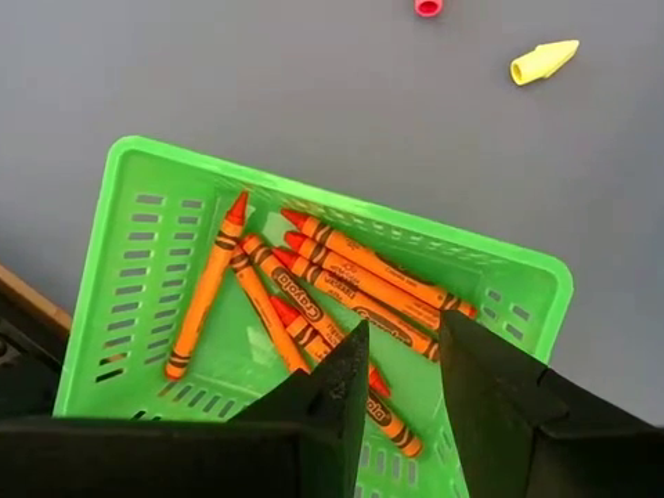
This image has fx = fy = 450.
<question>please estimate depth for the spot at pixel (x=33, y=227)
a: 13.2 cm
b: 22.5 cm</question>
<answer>b: 22.5 cm</answer>
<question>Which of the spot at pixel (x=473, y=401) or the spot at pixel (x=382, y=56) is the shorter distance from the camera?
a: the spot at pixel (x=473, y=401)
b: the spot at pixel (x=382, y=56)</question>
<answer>a: the spot at pixel (x=473, y=401)</answer>
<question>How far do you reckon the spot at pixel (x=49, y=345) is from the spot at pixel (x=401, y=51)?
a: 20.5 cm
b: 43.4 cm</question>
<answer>a: 20.5 cm</answer>
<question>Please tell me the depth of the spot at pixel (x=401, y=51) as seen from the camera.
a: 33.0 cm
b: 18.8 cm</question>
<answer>b: 18.8 cm</answer>
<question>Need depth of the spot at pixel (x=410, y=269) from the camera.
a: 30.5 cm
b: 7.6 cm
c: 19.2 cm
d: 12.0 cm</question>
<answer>c: 19.2 cm</answer>
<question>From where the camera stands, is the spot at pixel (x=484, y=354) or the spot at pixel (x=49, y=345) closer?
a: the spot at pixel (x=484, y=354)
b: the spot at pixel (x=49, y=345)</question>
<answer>a: the spot at pixel (x=484, y=354)</answer>
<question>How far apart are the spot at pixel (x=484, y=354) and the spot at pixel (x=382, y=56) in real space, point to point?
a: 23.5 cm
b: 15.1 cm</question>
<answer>b: 15.1 cm</answer>
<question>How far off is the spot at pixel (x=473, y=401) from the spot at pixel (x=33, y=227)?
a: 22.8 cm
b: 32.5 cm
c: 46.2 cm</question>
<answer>a: 22.8 cm</answer>
